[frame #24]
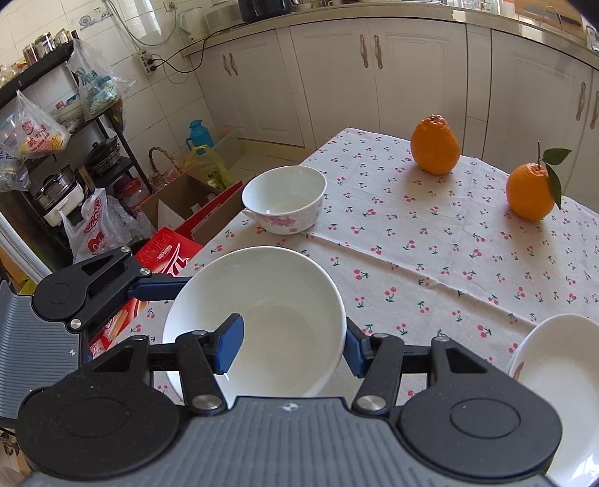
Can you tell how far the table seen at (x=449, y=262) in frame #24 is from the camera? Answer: 28.3 cm
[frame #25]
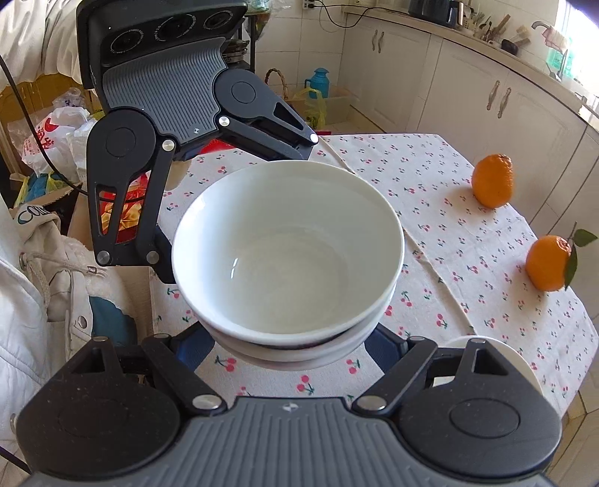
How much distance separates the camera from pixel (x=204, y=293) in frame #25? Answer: 11.8 cm
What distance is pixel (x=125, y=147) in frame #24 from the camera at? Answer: 111.0 cm
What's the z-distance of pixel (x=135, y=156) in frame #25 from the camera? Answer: 12.8 cm
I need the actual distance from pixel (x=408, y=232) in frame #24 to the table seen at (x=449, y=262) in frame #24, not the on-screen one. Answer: 6.8 cm
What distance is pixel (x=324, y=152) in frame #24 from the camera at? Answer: 49.0 cm
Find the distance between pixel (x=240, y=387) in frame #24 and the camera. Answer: 14.7 cm
